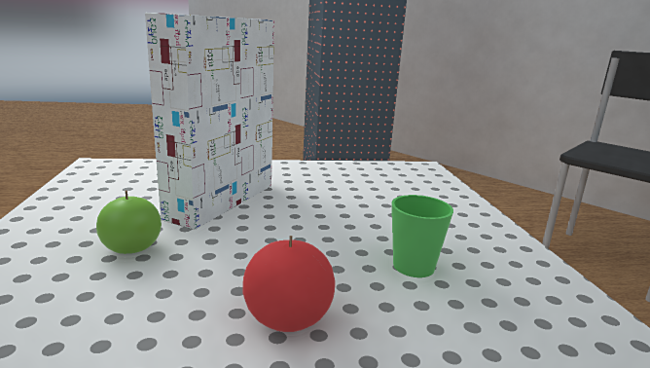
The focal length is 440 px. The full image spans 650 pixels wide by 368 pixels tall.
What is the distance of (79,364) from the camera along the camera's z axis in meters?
0.343

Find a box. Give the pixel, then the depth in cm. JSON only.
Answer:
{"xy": [210, 112], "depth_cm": 55.4}

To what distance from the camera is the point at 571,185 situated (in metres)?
2.568

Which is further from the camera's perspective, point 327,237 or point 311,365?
point 327,237

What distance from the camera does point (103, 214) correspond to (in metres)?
0.478

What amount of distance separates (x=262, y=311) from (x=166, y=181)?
0.275 metres

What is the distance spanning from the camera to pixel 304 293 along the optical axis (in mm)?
358

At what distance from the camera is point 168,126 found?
53.6 centimetres

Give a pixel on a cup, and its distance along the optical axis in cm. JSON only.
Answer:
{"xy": [418, 233], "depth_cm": 46.5}

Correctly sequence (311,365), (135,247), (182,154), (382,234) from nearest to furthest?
(311,365) → (135,247) → (182,154) → (382,234)

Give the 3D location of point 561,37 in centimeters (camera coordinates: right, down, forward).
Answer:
(131.4, -81.3, 243.7)

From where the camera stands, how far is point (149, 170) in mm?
776

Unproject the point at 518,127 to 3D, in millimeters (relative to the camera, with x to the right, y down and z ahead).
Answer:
(1187, -350, 2704)

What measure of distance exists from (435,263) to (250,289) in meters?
0.223

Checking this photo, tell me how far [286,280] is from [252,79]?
1.177 feet

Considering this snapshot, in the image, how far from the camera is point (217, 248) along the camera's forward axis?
1.731 ft

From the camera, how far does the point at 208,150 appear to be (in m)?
0.565

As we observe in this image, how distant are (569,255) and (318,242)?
1.747 metres
